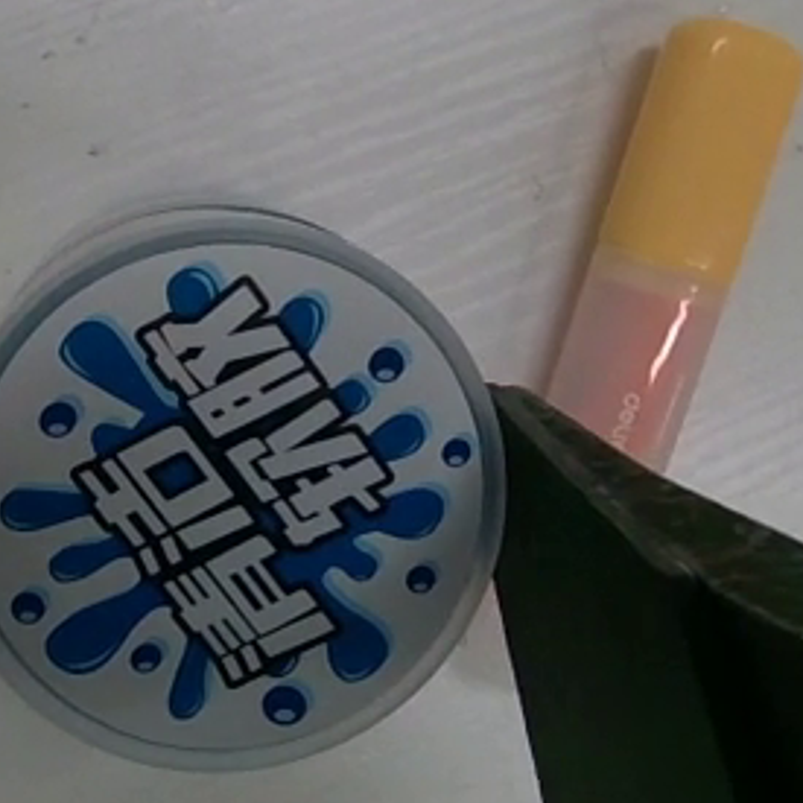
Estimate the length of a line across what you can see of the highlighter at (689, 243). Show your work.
True size ~ 2.5 cm
Opposite edges: (604, 215), (740, 260)
Apparent size = sqrt((740 - 604)**2 + (260 - 215)**2) = 143 px
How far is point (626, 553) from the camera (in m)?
0.092
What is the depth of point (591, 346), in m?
0.192
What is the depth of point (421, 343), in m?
0.127
